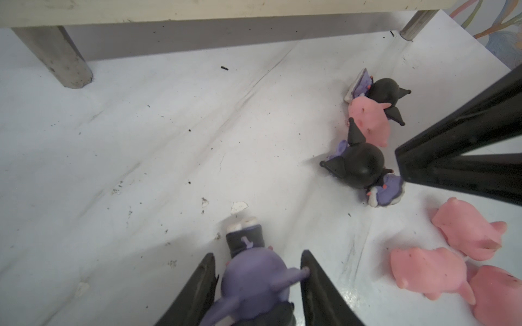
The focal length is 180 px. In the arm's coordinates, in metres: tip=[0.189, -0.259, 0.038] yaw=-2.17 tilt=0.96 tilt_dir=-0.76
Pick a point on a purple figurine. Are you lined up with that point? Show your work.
Purple figurine: pixel (254, 279)
Going straight down, the gripper lands at: (257, 264)
Error right in the picture ≈ -0.002 m
Error up in the picture ≈ -0.006 m
Picture right, in the arm's axes = (cos(yaw), sin(yaw)) = (cos(-2.17), sin(-2.17)) = (-0.564, -0.826)
Picture up, in the arm's axes = (-sin(yaw), cos(yaw)) = (0.826, -0.564)
Move = error right × picture right + error up × picture up = -0.002 × (-0.564, -0.826) + (-0.006) × (0.826, -0.564) = (-0.004, 0.005) m
Target = tip + move = (0.189, -0.259) + (-0.004, 0.005) = (0.185, -0.254) m
Distance to move = √((-0.004)² + 0.005²) = 0.006 m
Lined up (within 0.02 m)? 0.006 < 0.02, so yes
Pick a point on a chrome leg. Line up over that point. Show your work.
Chrome leg: pixel (56, 56)
Going straight down, the gripper lands at: (257, 264)
Error right in the picture ≈ -0.139 m
Error up in the picture ≈ 0.120 m
Picture right, in the arm's axes = (cos(yaw), sin(yaw)) = (cos(-2.17), sin(-2.17)) = (-0.564, -0.826)
Picture up, in the arm's axes = (-sin(yaw), cos(yaw)) = (0.826, -0.564)
Move = error right × picture right + error up × picture up = -0.139 × (-0.564, -0.826) + 0.120 × (0.826, -0.564) = (0.178, 0.047) m
Target = tip + move = (0.189, -0.259) + (0.178, 0.047) = (0.367, -0.212) m
Distance to move = √(0.178² + 0.047²) = 0.184 m
Lined up before moving (within 0.02 m)? 0.184 ≥ 0.02, so no
